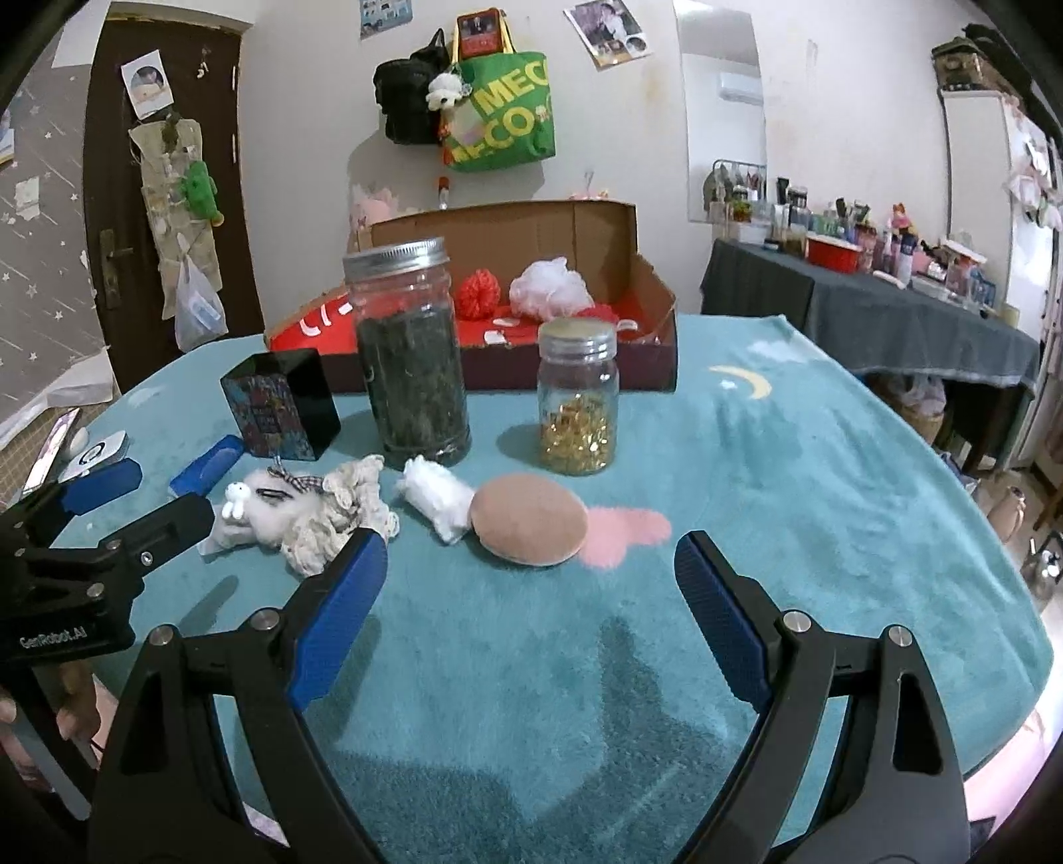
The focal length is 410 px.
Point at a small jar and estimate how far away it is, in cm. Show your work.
Location: (579, 399)
Endpoints: (537, 395), (618, 395)
Span in pixels = 618 − 537 = 81 px
Real span ≈ 4.3 cm
Depth = focal length × real span / span in pixels = 410 × 4.3 / 81 = 21.8 cm
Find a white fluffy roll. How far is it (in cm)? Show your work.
Location: (436, 499)
Endpoints: (419, 512), (457, 477)
Span in pixels = √((457 − 419)² + (512 − 477)²) = 52 px
Real span ≈ 2.6 cm
Depth = focal length × real span / span in pixels = 410 × 2.6 / 52 = 20.5 cm
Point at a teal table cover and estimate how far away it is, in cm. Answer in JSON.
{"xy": [798, 466], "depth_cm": 21.1}
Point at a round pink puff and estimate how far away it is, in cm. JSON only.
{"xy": [530, 509], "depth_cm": 18.2}
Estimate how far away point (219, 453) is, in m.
0.236
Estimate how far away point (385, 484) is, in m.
0.226
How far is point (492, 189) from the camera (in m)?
1.210
